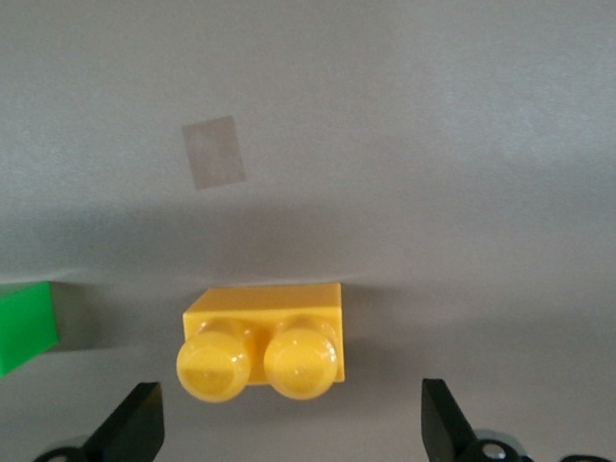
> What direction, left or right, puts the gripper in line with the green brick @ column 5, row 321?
Left.
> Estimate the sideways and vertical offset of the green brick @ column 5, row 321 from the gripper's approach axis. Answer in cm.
11.9 cm left; 2.1 cm up.
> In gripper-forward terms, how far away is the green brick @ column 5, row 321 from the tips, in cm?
1.4 cm.
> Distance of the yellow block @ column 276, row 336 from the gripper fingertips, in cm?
2.4 cm.
